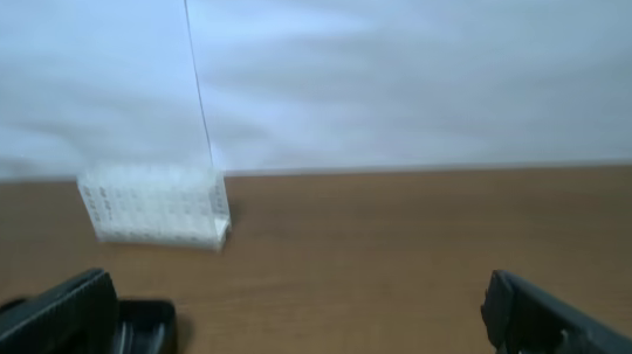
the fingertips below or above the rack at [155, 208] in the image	below
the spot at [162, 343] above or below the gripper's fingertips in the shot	below
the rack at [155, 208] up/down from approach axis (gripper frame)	19.1 cm down
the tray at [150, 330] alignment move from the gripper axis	14.7 cm left, 23.2 cm down
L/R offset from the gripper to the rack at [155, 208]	18.7 cm left
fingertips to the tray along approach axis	17.7 cm
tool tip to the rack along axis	32.8 cm
